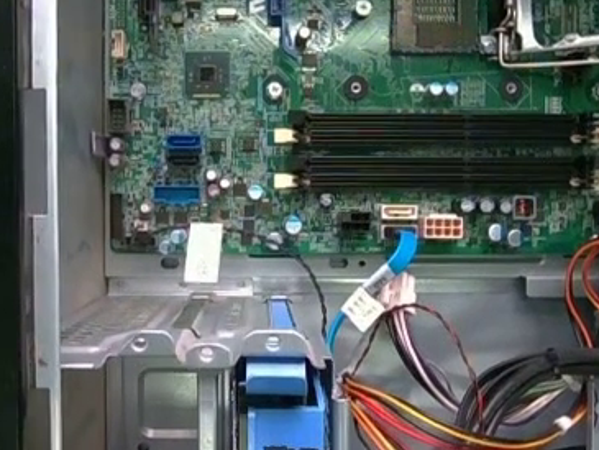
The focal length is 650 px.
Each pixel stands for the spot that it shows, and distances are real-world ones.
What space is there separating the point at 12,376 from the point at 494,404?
205mm

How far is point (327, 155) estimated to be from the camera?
12.18 inches

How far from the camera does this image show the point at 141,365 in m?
0.327

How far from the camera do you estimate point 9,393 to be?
155mm

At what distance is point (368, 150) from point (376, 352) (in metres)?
0.100

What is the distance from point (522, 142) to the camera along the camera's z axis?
0.315 meters

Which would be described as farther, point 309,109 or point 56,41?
point 309,109

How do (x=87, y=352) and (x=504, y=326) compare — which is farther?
(x=504, y=326)

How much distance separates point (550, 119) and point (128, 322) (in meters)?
0.219

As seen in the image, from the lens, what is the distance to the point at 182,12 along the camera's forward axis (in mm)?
308

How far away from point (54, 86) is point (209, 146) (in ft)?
0.493

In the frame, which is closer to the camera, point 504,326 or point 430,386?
point 430,386

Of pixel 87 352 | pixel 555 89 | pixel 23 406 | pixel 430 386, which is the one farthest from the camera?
pixel 555 89

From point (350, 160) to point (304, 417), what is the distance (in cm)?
15.8

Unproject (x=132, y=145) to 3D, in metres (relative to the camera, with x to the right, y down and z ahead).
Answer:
(-0.081, -0.038, 0.308)

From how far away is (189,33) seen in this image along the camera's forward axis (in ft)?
1.011

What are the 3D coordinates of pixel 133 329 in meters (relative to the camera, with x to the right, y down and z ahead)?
(-0.051, 0.032, 0.198)

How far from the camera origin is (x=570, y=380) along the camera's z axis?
1.029 ft

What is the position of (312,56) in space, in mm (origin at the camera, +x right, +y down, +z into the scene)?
(6, -81, 312)

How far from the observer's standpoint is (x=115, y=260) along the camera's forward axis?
0.311 m

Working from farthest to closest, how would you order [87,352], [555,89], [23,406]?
[555,89]
[87,352]
[23,406]

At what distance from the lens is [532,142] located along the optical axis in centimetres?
31.6

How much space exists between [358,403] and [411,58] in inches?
6.44
